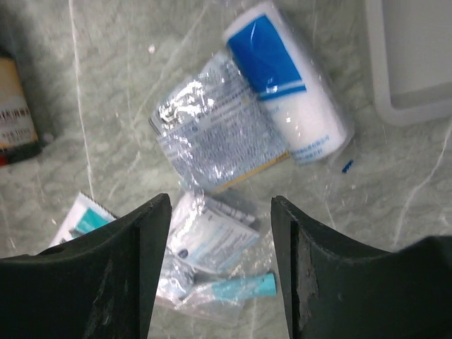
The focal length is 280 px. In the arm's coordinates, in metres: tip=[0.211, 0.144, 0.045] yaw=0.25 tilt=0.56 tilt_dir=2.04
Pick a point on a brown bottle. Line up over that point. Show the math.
Brown bottle: pixel (19, 144)
Where the gripper would land: (232, 180)
Offset right in the picture ≈ -0.125 m
Offset up in the picture ≈ 0.024 m
Picture right, in the arm's axes = (cos(yaw), sin(yaw)) = (cos(0.25), sin(0.25)) = (0.969, 0.247)
Picture up, in the arm's axes = (-sin(yaw), cos(yaw)) = (-0.247, 0.969)
Move = offset right × picture right + offset up × picture up = -0.125 × (0.969, 0.247) + 0.024 × (-0.247, 0.969) = (-0.127, -0.008) m
Goal = tip + move = (0.211, 0.144) + (-0.127, -0.008) = (0.084, 0.136) m
Length of the move = √((-0.127)² + (-0.008)²) = 0.127 m
Lined up already (within 0.02 m)? 0.127 ≥ 0.02, so no
